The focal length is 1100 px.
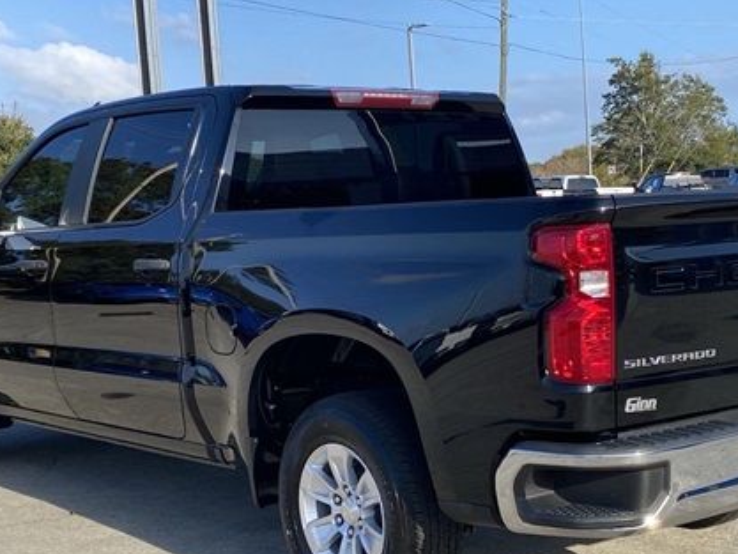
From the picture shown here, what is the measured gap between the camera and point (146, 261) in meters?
4.72

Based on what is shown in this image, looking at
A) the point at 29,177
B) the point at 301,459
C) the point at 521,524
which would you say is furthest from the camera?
the point at 29,177

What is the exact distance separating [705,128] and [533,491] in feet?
259

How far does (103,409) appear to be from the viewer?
16.9 feet

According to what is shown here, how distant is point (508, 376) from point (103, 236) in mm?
2380

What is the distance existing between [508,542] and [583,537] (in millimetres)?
1583

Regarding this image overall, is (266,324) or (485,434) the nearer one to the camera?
(485,434)

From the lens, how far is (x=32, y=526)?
5.48m

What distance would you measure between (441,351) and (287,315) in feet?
2.43

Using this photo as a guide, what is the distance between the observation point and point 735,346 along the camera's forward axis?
11.6 ft

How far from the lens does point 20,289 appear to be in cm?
560

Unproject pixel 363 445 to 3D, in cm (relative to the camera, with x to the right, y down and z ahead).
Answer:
(-2, 59, 384)

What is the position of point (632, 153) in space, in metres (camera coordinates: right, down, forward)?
(18.78, -8.82, 77.99)

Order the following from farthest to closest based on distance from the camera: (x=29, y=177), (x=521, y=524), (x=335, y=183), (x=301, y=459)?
1. (x=29, y=177)
2. (x=335, y=183)
3. (x=301, y=459)
4. (x=521, y=524)

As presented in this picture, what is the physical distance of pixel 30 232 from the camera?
558cm

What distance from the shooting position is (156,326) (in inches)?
185

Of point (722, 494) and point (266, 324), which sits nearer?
point (722, 494)

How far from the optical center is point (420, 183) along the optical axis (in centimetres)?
521

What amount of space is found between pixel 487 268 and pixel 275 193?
1592mm

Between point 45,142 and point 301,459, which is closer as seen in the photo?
point 301,459

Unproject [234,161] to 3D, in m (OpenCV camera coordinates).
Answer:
(-0.56, -0.48, 4.67)

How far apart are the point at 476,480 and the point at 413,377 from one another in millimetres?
402

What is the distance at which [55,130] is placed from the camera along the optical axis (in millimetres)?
5702
